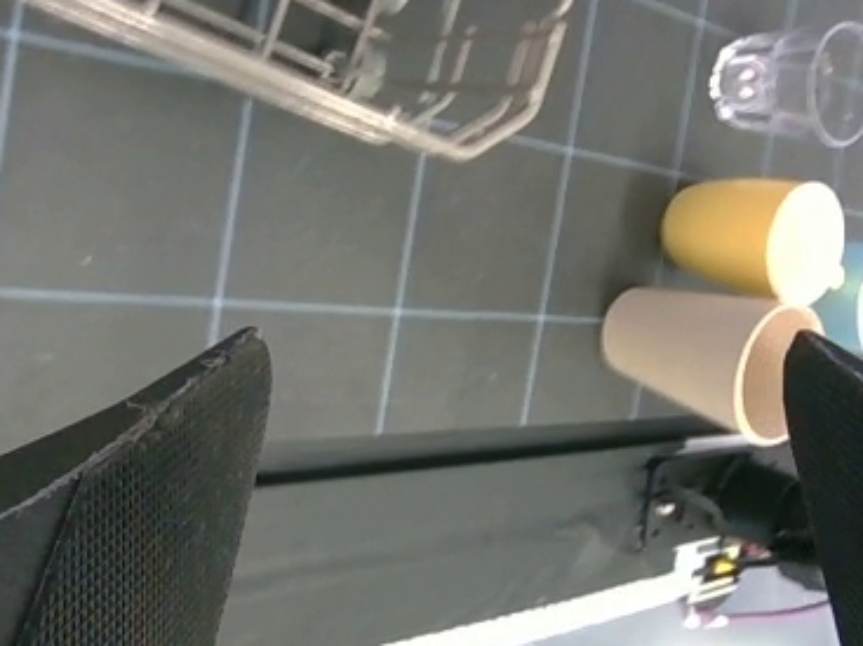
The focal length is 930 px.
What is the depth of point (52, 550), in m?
0.08
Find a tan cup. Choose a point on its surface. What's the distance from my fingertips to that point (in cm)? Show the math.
Where the fingertips would meet: at (524, 346), depth ≈ 14.9 cm
Tan cup: at (708, 351), depth ≈ 55.0 cm
Ahead = object depth - fingertip depth = 55.0 - 14.9 = 40.1 cm
Right of the fingertips ≈ 10.1 cm
Down from the fingertips ≈ 5.2 cm
Straight-line distance = sqrt(ahead^2 + right^2 + down^2) = sqrt(40.1^2 + 10.1^2 + 5.2^2) = 41.7 cm
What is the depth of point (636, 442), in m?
0.68
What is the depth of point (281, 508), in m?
0.49
